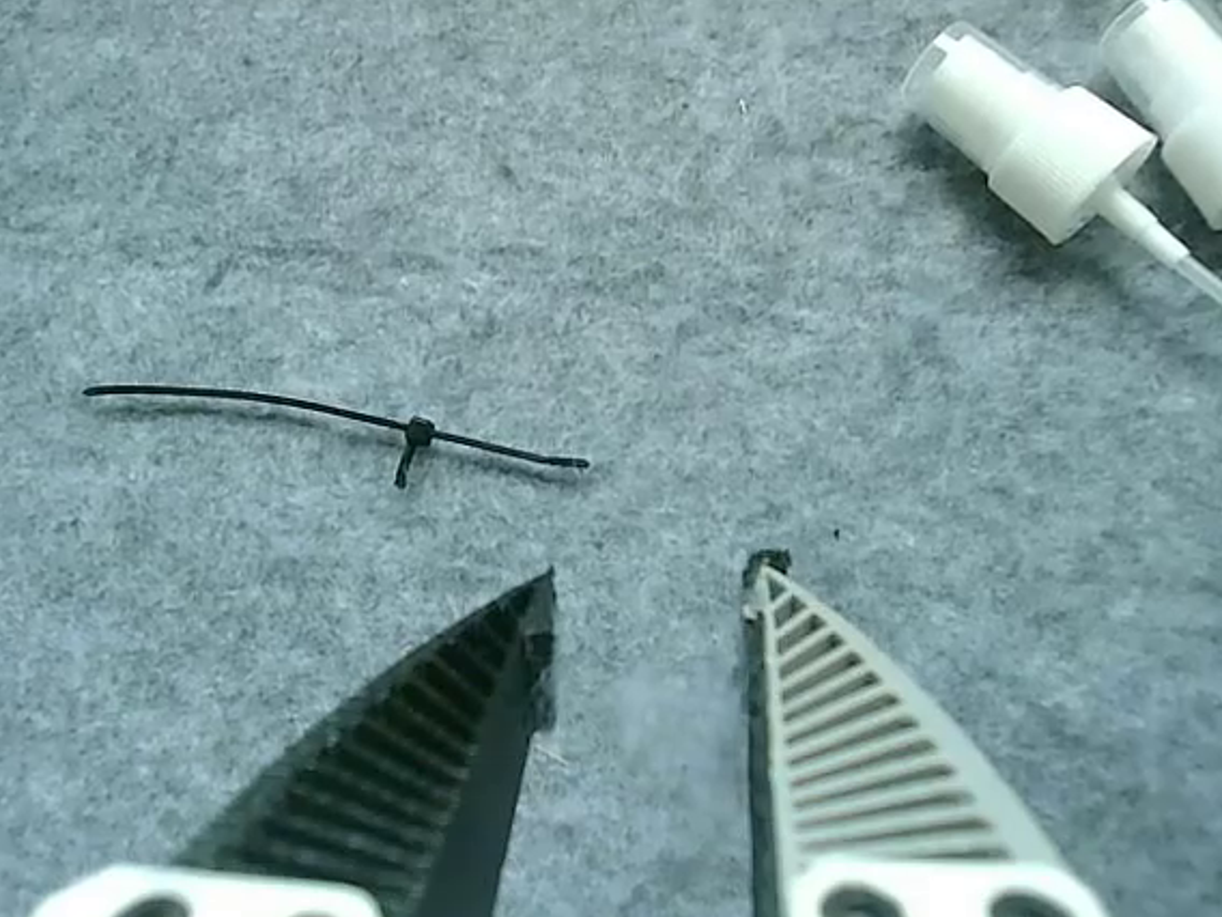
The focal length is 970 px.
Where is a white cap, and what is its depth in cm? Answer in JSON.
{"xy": [1055, 151], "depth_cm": 16.7}
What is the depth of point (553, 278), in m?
0.199
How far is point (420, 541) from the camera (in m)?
0.190
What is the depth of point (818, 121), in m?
0.196
